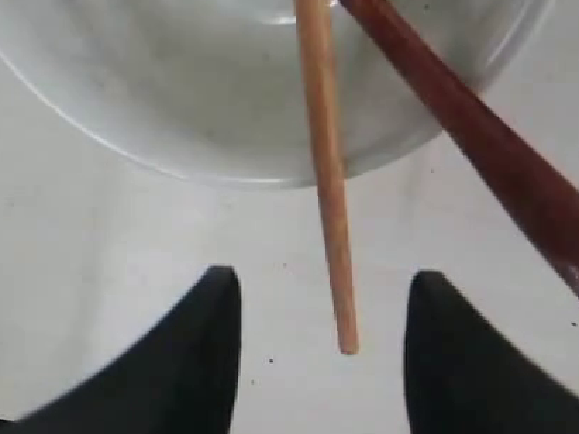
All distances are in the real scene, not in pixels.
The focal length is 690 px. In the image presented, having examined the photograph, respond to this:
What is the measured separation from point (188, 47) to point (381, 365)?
5.20 inches

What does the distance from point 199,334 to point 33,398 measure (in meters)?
0.213

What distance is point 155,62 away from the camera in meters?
0.178

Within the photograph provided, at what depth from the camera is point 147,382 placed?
0.266 feet

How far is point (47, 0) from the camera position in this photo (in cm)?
15.9

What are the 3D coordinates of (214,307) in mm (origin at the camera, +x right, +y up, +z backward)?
(-11, -13, -100)

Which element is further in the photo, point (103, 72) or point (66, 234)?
point (66, 234)

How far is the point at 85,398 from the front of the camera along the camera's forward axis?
0.078m

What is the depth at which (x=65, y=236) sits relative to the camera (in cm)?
24.1

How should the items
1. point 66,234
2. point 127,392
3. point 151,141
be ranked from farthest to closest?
point 66,234 > point 151,141 > point 127,392

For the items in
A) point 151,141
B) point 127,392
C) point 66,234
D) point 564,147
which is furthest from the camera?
point 66,234

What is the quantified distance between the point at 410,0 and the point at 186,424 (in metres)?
0.131

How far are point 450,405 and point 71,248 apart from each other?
0.586ft

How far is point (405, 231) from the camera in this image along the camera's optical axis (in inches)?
8.79

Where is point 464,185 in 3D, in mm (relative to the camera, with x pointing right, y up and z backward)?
(54, 10, -213)

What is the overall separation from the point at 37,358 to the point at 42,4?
0.155 metres

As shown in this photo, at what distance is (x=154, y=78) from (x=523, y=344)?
15.2 cm

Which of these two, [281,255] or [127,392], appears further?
[281,255]

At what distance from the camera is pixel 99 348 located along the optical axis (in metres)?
0.263

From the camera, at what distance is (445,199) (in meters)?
0.216

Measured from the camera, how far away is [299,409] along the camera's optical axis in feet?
0.871

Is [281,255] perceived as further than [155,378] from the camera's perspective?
Yes

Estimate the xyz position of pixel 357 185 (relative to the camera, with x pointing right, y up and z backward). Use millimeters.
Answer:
(21, 10, -217)
